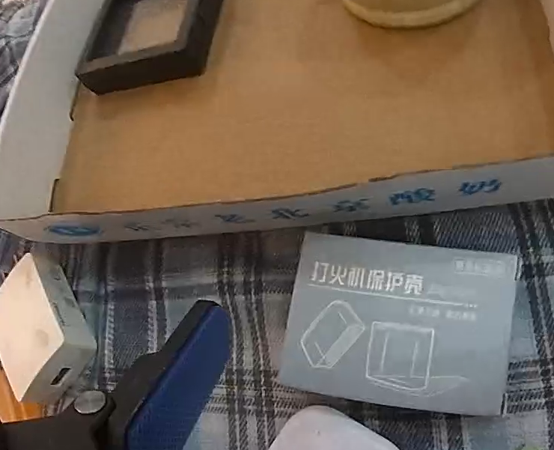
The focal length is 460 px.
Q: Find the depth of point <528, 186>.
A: 11.5 centimetres
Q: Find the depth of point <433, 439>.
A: 12.4 centimetres
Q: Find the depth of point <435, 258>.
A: 12.4 centimetres
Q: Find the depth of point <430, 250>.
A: 12.5 centimetres
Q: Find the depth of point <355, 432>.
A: 12.4 centimetres
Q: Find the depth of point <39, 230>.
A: 17.6 centimetres
